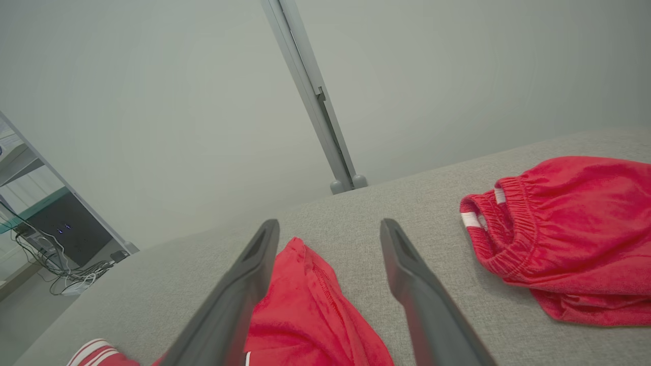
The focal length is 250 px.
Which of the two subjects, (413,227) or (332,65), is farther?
(332,65)

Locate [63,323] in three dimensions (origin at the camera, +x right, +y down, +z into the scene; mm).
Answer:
(-477, 217, 433)

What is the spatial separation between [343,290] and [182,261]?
32.2 cm

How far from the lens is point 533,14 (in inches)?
18.00

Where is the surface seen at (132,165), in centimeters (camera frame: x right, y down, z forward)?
(-63.7, -12.8, 81.5)

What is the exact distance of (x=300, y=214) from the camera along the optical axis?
0.41 metres

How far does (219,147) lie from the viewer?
0.73 m

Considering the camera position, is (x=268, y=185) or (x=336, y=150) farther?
(x=268, y=185)

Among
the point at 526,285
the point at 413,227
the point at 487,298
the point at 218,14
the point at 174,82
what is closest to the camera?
the point at 526,285

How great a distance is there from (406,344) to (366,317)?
0.123ft

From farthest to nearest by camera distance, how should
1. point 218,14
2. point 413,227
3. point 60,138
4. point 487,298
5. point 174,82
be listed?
point 60,138 → point 174,82 → point 218,14 → point 413,227 → point 487,298

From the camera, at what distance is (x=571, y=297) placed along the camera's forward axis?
15.1 cm

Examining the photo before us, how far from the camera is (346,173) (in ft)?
2.42

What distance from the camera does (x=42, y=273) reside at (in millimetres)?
1857

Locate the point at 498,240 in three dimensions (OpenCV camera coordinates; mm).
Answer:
(134, 28, 191)

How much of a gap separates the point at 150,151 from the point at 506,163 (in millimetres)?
910

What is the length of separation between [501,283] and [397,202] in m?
0.16

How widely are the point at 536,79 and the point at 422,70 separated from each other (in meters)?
0.24

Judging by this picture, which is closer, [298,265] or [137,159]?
[298,265]

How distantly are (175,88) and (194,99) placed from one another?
56 mm

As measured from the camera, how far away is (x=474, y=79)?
21.23 inches

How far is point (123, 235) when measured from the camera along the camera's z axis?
3.351 feet

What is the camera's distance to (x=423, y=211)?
0.977 feet
